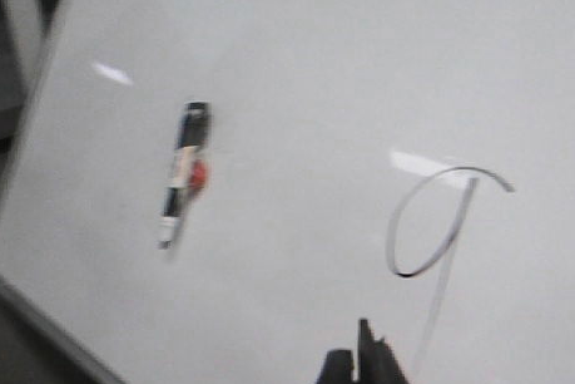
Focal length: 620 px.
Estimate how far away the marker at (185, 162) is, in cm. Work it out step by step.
Physical size: about 15.2 cm
Opposite edges: (163, 248), (201, 102)
Apparent size = sqrt((201 - 163)^2 + (248 - 102)^2) = 151 px
Depth = focal length * physical size / apparent size = 620 * 15.2 / 151 = 62.4 cm
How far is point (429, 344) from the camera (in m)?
0.437
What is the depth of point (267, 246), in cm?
53.9
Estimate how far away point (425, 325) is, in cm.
43.9
